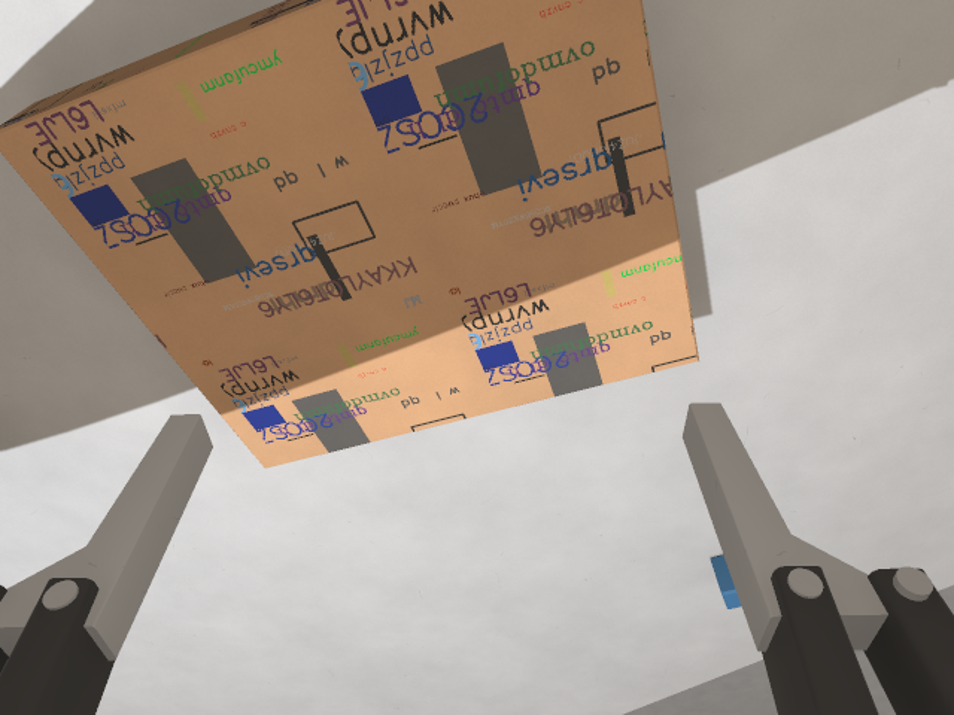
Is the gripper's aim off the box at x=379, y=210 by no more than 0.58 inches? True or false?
false
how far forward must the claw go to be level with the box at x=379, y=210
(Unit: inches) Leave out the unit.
4
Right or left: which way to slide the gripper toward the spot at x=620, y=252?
right
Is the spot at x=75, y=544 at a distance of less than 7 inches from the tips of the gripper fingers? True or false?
false
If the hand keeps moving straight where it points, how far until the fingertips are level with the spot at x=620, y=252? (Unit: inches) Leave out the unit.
4
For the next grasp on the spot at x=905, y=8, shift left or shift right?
right
